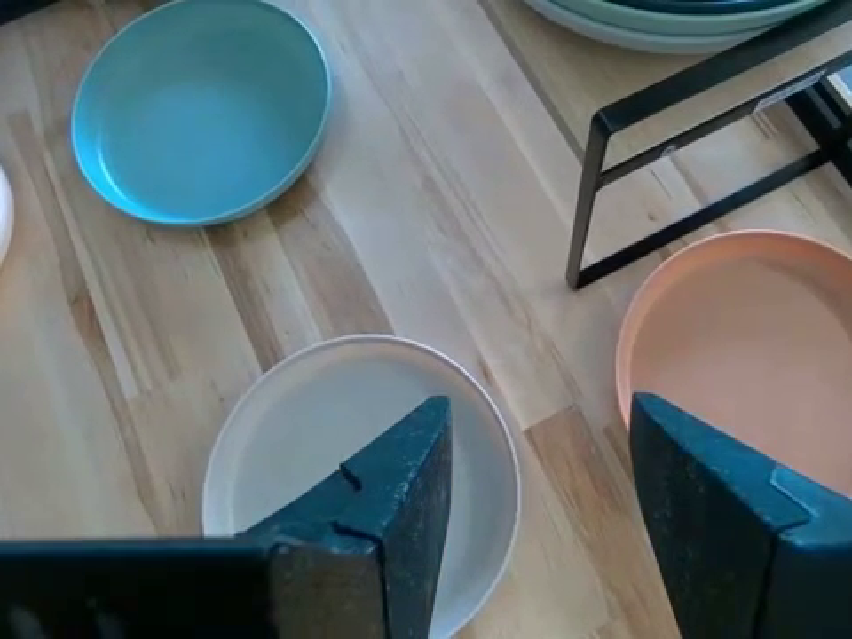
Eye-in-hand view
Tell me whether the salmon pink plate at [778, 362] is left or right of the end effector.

right

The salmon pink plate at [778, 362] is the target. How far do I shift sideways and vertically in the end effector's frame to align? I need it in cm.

right 17.1 cm; down 9.6 cm

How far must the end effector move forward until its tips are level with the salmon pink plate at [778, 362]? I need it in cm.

23.4 cm

